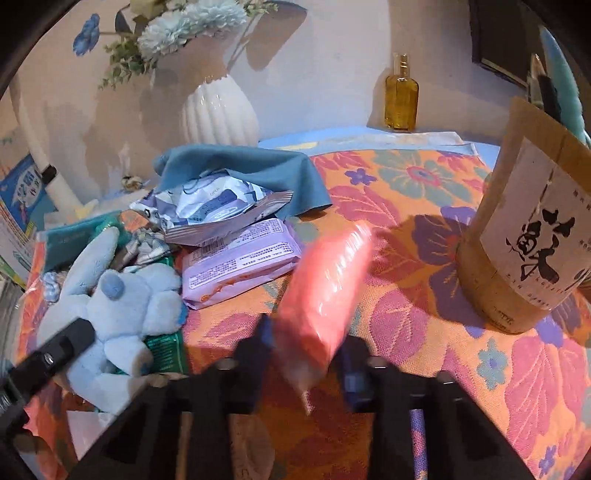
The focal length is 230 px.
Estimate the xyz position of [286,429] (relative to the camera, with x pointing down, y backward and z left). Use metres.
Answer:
(0.084, -0.091, 0.006)

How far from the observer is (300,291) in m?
0.090

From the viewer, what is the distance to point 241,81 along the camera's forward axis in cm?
24.0

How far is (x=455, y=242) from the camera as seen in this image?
0.146 m

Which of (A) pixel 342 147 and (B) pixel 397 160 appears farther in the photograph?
(A) pixel 342 147

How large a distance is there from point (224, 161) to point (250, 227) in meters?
0.053

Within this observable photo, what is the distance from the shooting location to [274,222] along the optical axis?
154mm

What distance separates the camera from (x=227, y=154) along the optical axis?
145 millimetres

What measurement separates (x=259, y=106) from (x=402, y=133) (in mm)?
222

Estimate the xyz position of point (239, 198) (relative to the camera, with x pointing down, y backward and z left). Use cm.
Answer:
(-4.0, -13.7, 3.8)

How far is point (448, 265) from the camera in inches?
5.33

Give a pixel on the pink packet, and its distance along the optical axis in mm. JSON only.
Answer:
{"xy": [325, 291], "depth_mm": 86}

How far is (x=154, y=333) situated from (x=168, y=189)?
0.337 ft

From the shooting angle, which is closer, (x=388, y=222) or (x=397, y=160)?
(x=388, y=222)

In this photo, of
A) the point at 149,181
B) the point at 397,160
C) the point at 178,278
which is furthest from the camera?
the point at 149,181

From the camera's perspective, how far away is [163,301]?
12.0cm

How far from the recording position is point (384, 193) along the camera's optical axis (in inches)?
7.37
